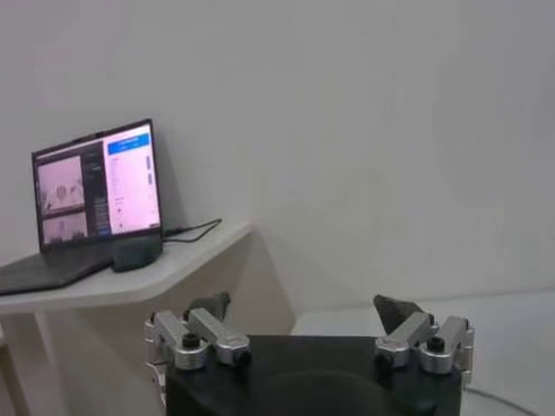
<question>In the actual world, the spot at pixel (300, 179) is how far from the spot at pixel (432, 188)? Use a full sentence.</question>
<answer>Measured in 3D, the distance from the spot at pixel (300, 179) to the spot at pixel (432, 188) is 246 mm.</answer>
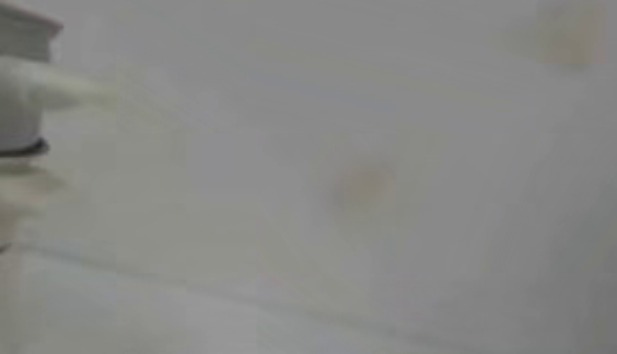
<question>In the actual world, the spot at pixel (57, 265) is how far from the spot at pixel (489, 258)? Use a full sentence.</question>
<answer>Measured in 3D, the distance from the spot at pixel (57, 265) to the spot at pixel (489, 258) is 429 mm.</answer>
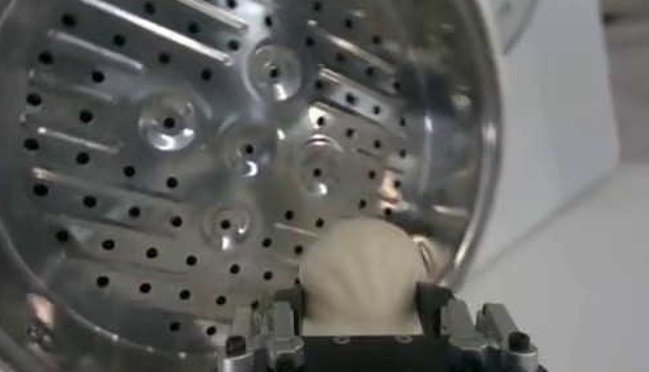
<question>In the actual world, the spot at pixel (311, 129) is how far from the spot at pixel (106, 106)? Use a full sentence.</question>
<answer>Measured in 3D, the distance from the spot at pixel (311, 129) to the spot at pixel (106, 106) is 124 mm.</answer>
